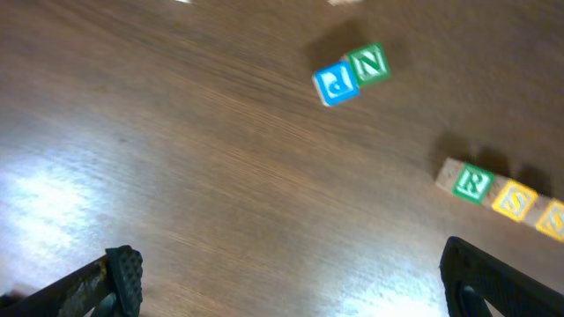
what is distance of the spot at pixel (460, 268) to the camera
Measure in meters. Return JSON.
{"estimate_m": 0.083}
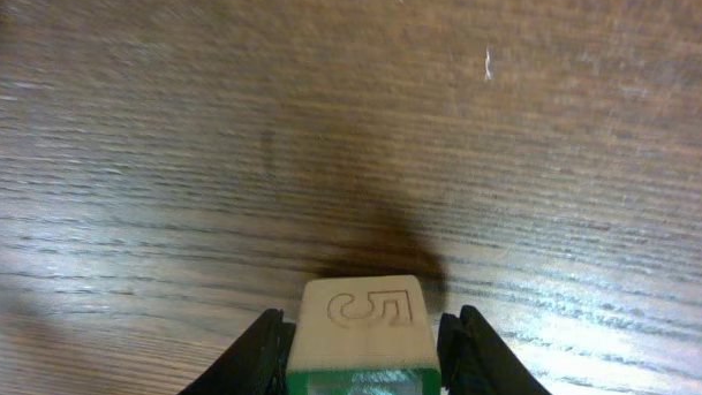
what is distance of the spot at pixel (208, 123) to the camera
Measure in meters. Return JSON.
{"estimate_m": 0.093}
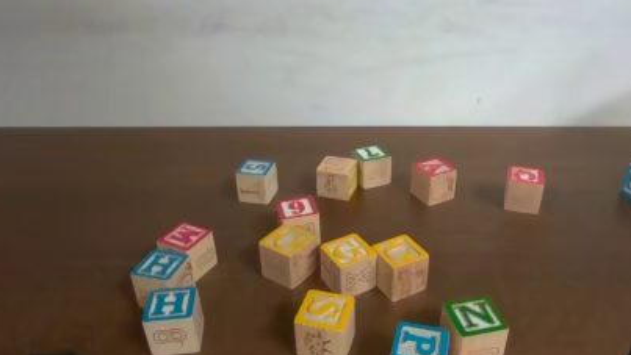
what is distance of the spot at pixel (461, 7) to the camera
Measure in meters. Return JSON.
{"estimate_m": 0.552}
